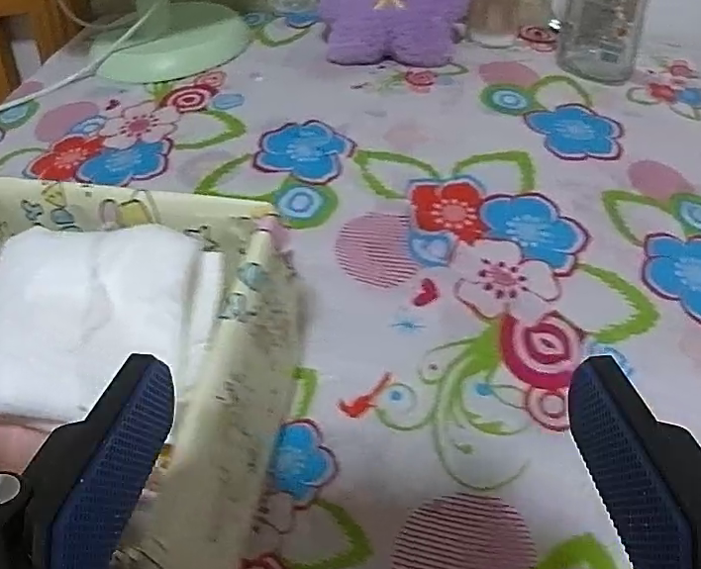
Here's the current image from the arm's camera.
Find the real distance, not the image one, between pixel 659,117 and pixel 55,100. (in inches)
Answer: I get 22.0 inches.
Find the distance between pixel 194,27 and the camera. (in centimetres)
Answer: The depth is 56.2 centimetres.
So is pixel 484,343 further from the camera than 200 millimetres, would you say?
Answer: Yes.
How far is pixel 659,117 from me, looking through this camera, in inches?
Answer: That's 18.9 inches.
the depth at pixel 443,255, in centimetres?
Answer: 35.8 centimetres.
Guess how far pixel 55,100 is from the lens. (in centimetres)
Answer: Its depth is about 51.1 centimetres.
